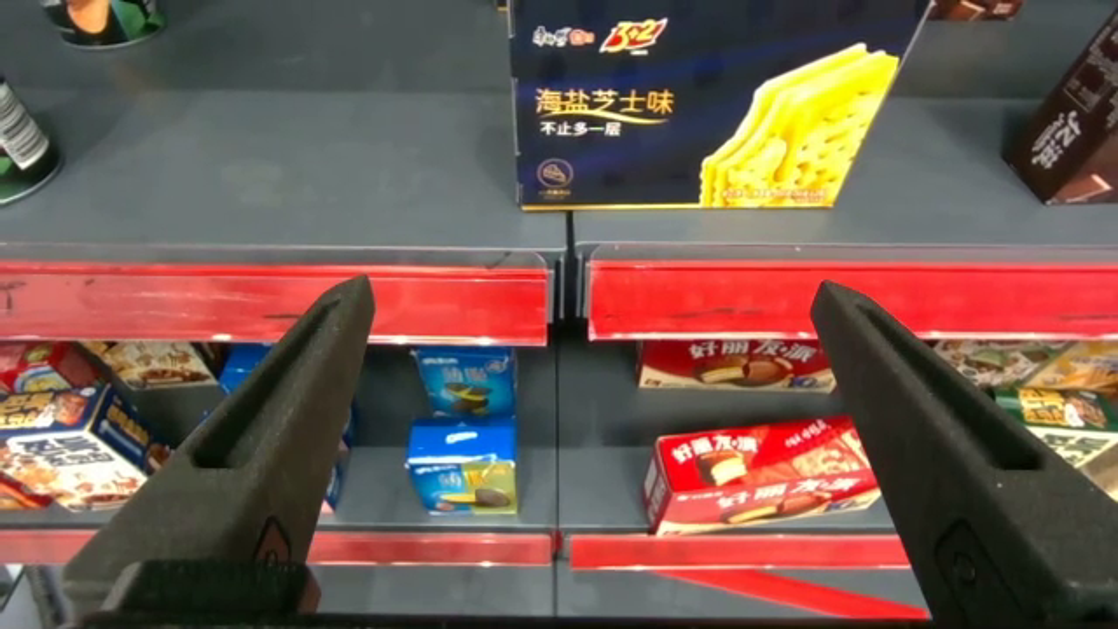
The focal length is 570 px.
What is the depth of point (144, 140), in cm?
32.9
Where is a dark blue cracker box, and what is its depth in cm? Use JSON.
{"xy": [460, 463], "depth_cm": 50.8}
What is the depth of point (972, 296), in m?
0.27
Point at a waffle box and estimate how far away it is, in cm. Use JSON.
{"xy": [701, 102], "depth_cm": 23.6}
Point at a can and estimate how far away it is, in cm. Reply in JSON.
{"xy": [114, 27], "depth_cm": 38.9}
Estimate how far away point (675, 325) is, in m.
0.28
